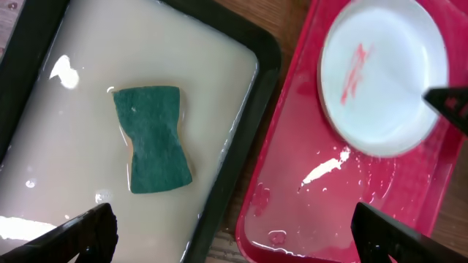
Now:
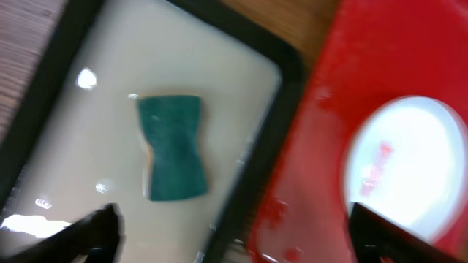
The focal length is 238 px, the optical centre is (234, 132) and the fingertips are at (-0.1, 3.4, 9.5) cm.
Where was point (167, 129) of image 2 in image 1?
[146, 120]
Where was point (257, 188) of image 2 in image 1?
[240, 176]
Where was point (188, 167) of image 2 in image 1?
[170, 158]
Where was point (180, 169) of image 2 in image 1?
[162, 160]
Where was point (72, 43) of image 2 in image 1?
[42, 36]
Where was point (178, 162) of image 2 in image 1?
[160, 152]
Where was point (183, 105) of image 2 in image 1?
[163, 96]
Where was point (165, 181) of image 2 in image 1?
[148, 173]
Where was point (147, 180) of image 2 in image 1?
[130, 173]
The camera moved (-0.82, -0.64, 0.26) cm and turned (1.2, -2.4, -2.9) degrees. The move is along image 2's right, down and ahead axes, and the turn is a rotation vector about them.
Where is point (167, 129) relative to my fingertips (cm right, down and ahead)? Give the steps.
In image 1: (146, 120)
Lens distortion: small
Corrected for the turn = (146, 120) rotated by (-1.2, 2.4, 2.9) degrees = (158, 121)
Shift in x = 158 - 167 = -9 px, too small to triangulate
Depth by eye ~ 19.7 cm
Right of the camera = (x - centre x) * depth / focal length = (167 - 234) * 19.7 / 238 = -5.5 cm
Down from the camera = (y - centre y) * depth / focal length = (129 - 132) * 19.7 / 238 = -0.2 cm
Offset = (right, down, depth) - fingertips = (-5.5, -0.2, 19.7) - (-0.1, 3.4, 9.5) = (-5.4, -3.6, 10.2) cm
Is that point where the fingertips would close? no
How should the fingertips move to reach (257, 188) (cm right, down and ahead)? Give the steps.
In image 1: (240, 176)
Lens distortion: small
Corrected for the turn = (240, 176) rotated by (-1.2, 2.4, 2.9) degrees = (248, 182)
Shift in x = 248 - 257 = -9 px, too small to triangulate
Depth by eye ~ 23.4 cm
Right of the camera = (x - centre x) * depth / focal length = (257 - 234) * 23.4 / 238 = 2.3 cm
Down from the camera = (y - centre y) * depth / focal length = (188 - 132) * 23.4 / 238 = 5.5 cm
Offset = (right, down, depth) - fingertips = (2.3, 5.5, 23.4) - (-0.1, 3.4, 9.5) = (2.4, 2.1, 13.9) cm
Is that point where the fingertips would close? no
